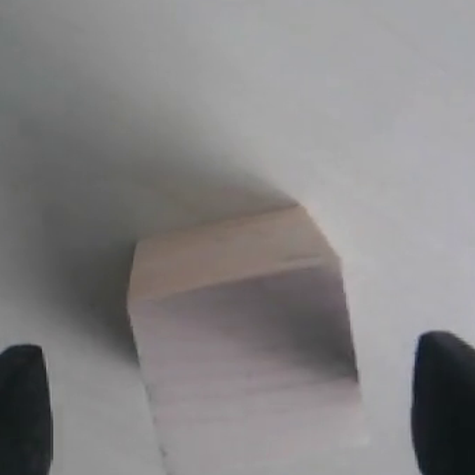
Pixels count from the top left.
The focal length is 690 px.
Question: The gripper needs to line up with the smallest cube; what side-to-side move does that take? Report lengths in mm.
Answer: 3 to the right

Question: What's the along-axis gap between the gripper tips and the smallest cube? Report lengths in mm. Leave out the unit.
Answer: 8

